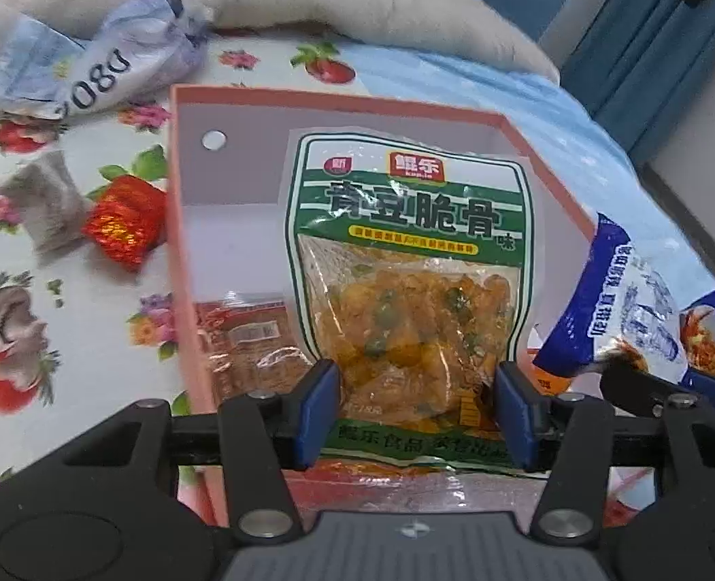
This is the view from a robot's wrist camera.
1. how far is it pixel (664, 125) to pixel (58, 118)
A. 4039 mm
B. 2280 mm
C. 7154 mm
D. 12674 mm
B.
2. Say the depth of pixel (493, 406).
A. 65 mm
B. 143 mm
B.
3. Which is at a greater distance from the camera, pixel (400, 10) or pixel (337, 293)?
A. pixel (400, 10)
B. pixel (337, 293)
A.
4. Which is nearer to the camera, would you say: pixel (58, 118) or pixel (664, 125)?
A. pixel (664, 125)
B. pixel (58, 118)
B.
